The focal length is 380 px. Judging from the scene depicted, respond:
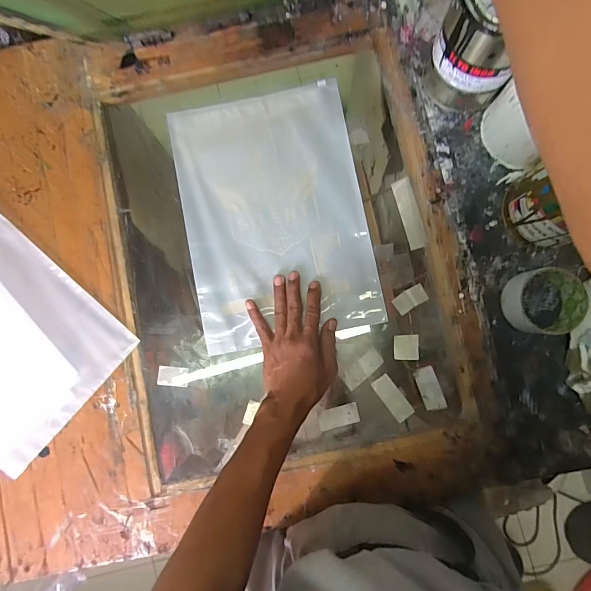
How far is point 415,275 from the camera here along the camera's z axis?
52.7 centimetres

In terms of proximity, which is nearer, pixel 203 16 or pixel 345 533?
pixel 345 533

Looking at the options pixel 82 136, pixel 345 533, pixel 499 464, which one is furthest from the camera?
pixel 82 136

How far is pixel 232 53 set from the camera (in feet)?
1.869

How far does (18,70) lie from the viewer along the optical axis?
58.0 centimetres

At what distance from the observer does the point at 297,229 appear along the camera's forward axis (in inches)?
21.23

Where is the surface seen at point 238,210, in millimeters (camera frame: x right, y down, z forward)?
(-81, -120, 542)

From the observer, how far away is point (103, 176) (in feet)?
1.841

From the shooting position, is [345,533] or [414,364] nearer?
[345,533]

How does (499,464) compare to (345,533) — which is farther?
(499,464)

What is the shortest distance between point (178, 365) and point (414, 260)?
35.4 centimetres

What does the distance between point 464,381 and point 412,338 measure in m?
0.086

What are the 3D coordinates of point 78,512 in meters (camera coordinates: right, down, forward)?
(-0.293, 0.293, 0.518)

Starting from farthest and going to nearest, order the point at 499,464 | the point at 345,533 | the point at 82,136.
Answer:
the point at 82,136 → the point at 499,464 → the point at 345,533

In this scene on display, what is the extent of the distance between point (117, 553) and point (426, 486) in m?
0.420

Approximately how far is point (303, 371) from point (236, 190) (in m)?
0.270

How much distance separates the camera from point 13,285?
54.4cm

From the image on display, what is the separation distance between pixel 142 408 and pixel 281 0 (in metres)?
0.617

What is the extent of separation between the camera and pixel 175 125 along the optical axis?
555 millimetres

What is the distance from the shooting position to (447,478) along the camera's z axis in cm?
49.8

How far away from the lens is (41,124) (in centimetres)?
57.0

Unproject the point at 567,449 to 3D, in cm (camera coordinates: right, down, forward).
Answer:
(35.3, 20.0, 49.6)

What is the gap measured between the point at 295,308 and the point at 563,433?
1.258 feet
